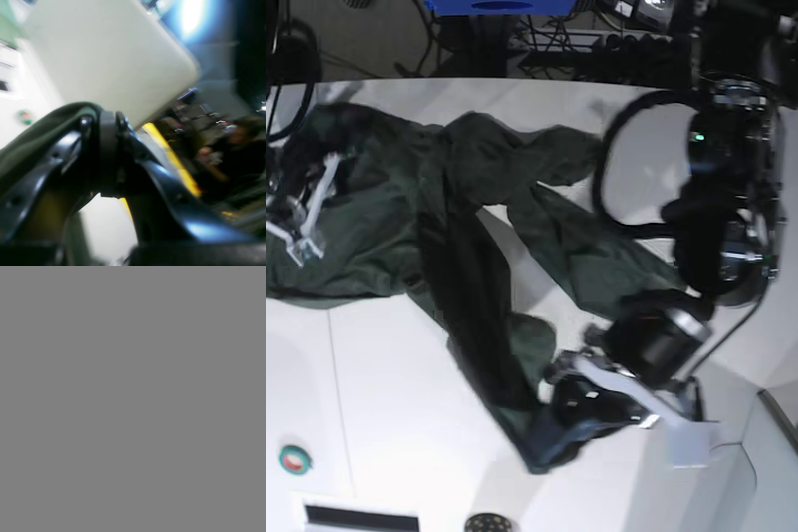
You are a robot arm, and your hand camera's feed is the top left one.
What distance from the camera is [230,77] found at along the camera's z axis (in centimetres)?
430.7

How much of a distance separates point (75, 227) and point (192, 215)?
507 mm

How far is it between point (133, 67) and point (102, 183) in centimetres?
64.3

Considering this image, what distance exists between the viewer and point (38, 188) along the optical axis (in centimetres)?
6.1

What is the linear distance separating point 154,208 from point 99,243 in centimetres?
53.2

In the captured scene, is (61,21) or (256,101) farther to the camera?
(256,101)

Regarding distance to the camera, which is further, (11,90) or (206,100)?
(206,100)

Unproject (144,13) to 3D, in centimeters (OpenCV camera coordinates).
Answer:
(3.5, -39.5, 67.7)

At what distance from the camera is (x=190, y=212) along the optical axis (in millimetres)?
62

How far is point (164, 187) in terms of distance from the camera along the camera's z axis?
70mm

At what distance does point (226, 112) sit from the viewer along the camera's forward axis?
4.325 meters

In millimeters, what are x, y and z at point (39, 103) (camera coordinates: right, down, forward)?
(-342, -107, 688)

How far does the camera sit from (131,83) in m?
0.699

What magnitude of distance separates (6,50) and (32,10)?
28.6cm

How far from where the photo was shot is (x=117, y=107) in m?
0.720

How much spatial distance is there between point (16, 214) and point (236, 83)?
477.8 centimetres

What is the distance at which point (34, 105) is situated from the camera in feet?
2.159

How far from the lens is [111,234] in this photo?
577mm

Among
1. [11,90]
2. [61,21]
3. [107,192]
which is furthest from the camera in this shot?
[61,21]

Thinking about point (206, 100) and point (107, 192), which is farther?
point (206, 100)

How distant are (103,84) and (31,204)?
713mm

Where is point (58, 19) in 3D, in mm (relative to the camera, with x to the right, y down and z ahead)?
(-313, -477, 808)

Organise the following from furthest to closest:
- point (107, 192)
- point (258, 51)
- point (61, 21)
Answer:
1. point (258, 51)
2. point (61, 21)
3. point (107, 192)
